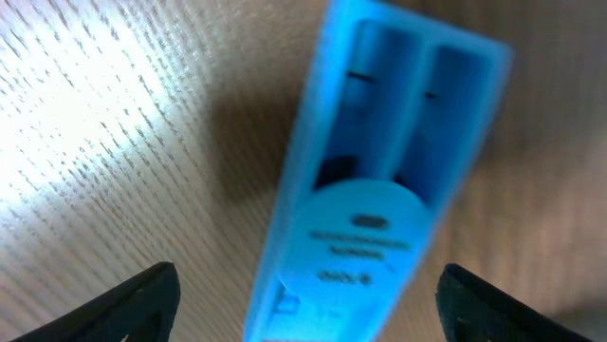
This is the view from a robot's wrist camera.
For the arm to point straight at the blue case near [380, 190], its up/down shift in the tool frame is 2.5 cm up.
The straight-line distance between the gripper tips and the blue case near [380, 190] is 3.7 cm.
